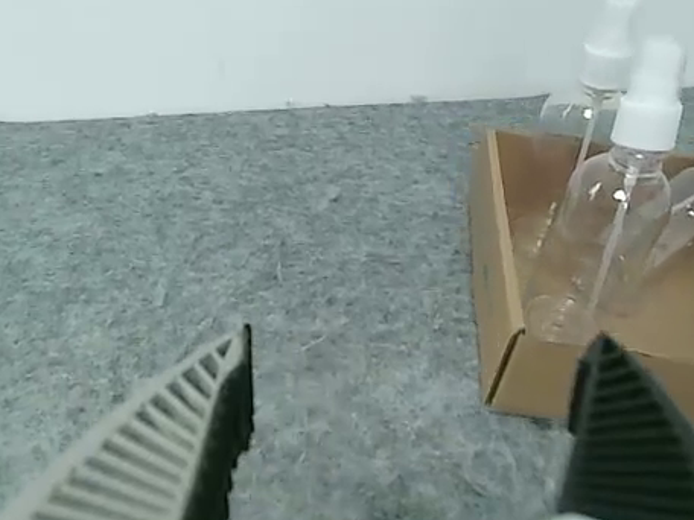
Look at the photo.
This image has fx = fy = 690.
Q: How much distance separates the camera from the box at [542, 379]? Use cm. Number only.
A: 31.4
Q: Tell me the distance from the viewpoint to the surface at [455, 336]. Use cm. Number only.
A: 37.4
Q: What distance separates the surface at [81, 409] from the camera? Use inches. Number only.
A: 12.7
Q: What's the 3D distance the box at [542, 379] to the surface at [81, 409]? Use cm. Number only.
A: 21.3
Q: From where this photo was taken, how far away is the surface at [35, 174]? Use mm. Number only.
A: 455
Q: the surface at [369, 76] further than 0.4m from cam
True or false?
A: true
